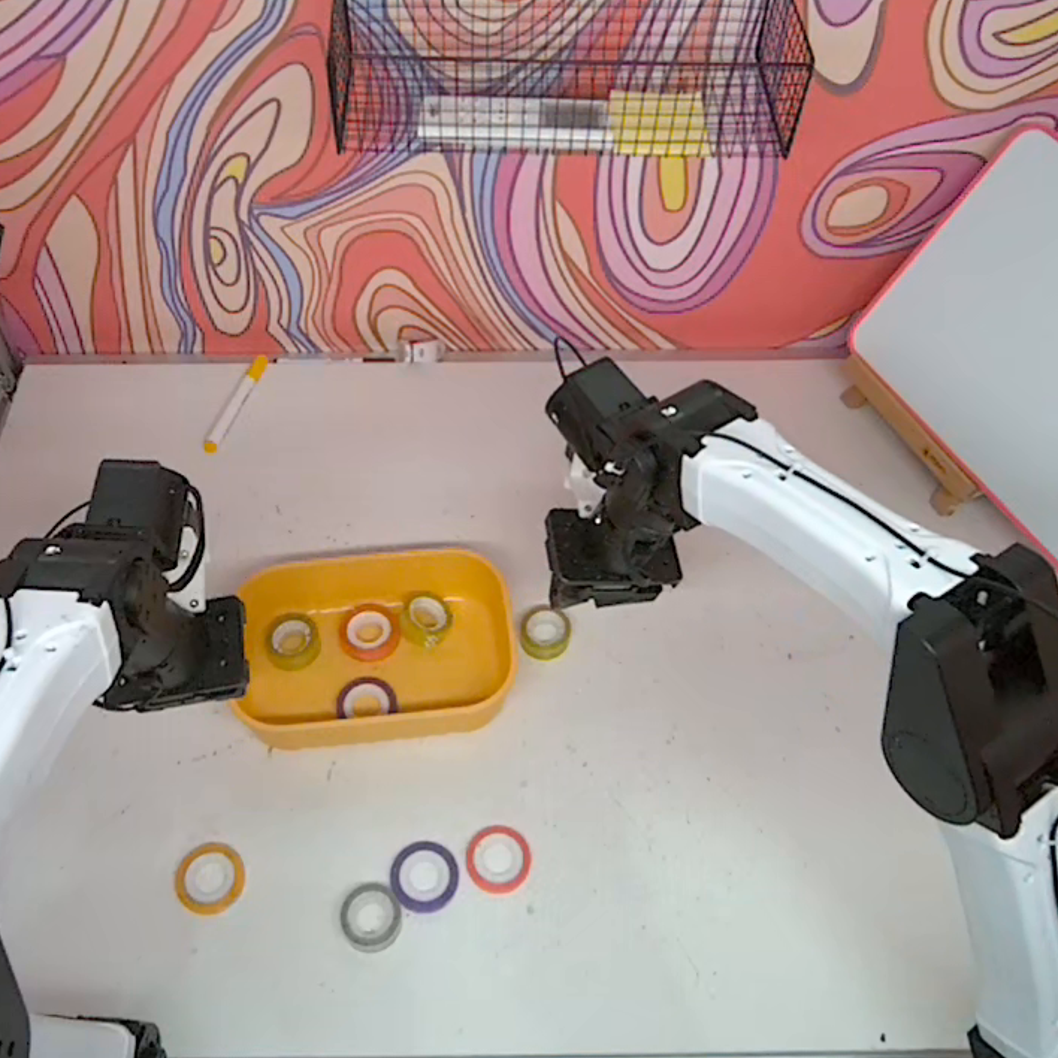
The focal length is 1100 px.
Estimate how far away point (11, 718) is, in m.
0.506
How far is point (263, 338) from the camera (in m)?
1.242
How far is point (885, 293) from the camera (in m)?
1.137
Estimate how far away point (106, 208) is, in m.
1.115
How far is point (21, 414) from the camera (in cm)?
120.9
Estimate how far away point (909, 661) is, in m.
0.544
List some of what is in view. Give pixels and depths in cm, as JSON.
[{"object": "orange tape roll", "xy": [211, 877], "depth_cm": 86.8}, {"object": "grey clear tape roll", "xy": [369, 915], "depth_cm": 84.5}]
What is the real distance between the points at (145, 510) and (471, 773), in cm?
39.2
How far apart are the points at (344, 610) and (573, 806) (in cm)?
27.2
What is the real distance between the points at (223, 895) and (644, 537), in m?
0.431
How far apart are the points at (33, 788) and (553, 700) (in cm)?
53.1
